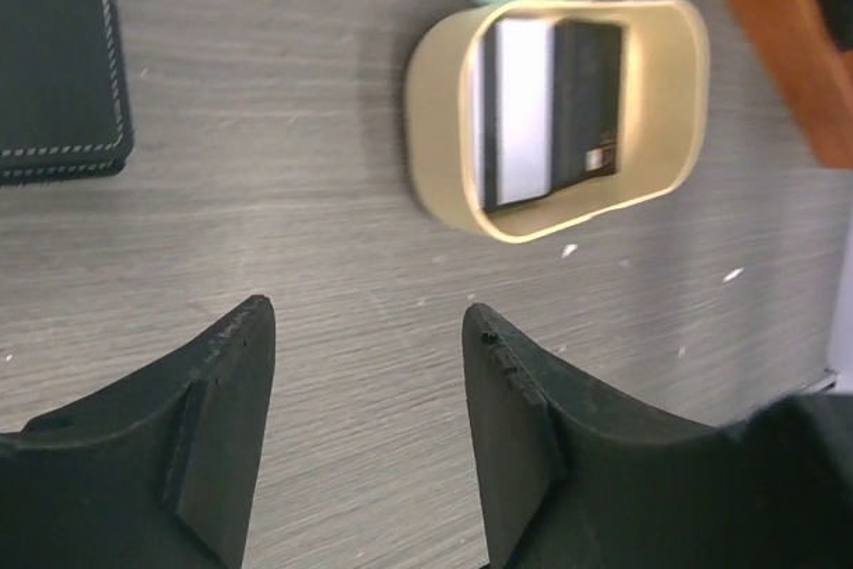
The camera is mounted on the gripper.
The remaining forward travel before the fingers are even with the tan tray at 666,45 is 8.7 in.
Laterally, the tan tray at 666,45 lies away from the gripper tips by 6.6 in to the right.
